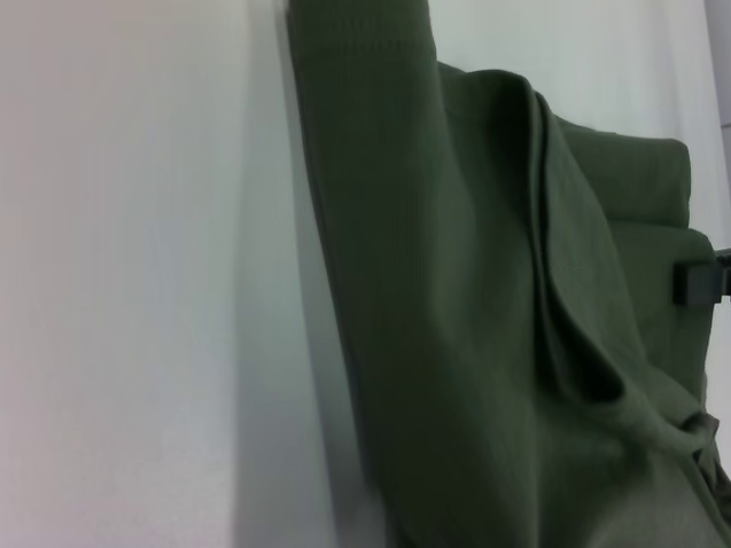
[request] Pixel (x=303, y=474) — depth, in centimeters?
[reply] around 17.8cm
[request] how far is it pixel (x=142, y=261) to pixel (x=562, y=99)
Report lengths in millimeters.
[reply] around 275mm
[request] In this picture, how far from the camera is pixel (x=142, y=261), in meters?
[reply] around 0.147m
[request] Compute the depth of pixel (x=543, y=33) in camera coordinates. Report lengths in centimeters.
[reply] around 35.1cm
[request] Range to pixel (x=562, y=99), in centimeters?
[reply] around 36.2cm
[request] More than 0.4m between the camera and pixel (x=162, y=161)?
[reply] no
